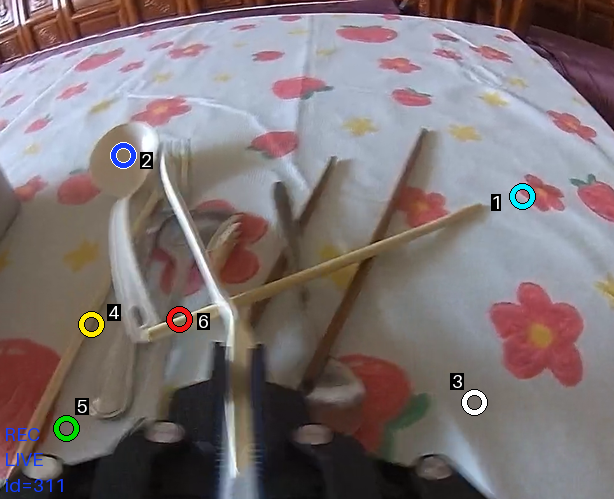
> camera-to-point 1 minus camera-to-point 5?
approx. 9.2 centimetres
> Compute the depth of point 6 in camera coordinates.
approx. 15.9 centimetres
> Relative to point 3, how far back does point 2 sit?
approx. 9.6 centimetres
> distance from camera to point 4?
approx. 17.1 centimetres
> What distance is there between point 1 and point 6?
approx. 21.6 centimetres
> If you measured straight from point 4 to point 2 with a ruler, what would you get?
approx. 12.4 centimetres
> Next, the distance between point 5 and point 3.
approx. 17.4 centimetres
